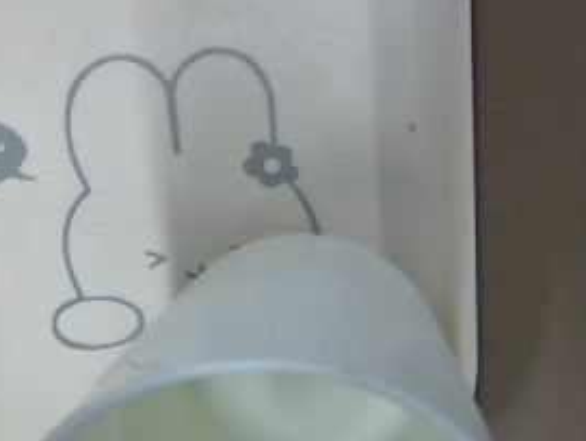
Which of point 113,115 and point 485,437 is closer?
point 485,437

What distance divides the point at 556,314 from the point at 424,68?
6.2 cm

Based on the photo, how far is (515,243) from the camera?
0.21m

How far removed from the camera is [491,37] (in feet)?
0.64

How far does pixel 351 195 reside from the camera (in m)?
0.21

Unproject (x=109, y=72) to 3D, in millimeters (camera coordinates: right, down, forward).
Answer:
(-36, -29, 203)

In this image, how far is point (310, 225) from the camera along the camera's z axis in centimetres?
20.9

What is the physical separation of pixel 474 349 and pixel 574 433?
0.120 feet

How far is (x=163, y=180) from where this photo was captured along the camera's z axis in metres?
0.21

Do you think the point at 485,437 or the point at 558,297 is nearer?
the point at 485,437

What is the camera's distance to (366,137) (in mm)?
202

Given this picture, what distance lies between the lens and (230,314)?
0.502 feet

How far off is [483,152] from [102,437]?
91mm

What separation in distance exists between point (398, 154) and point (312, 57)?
0.086 ft

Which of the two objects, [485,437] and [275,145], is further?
[275,145]

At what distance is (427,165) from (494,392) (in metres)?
0.06

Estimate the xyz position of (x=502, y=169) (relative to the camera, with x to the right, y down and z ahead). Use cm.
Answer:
(4.3, -1.1, 20.4)

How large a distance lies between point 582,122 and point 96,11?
99 mm

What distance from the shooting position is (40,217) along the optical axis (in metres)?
0.21

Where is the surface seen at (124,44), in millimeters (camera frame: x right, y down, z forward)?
(-33, -35, 201)

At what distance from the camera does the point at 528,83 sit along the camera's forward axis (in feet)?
0.65
